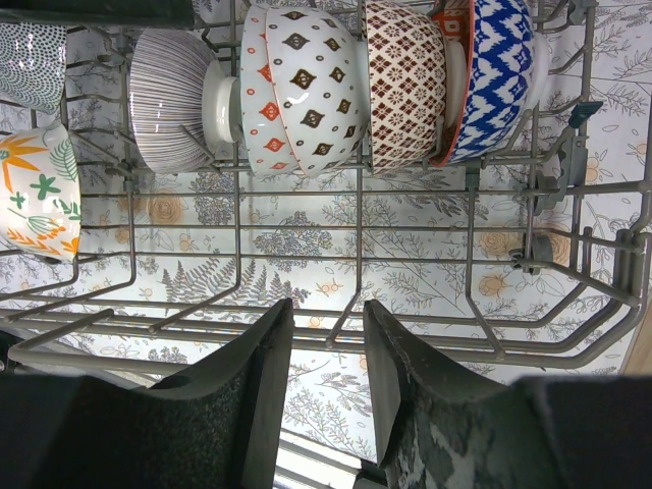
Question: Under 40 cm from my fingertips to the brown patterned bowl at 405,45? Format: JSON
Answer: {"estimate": true}

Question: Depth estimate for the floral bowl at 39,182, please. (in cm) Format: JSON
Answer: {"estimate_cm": 29.7}

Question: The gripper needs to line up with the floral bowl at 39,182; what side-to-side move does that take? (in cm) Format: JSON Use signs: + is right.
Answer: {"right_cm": -21.9}

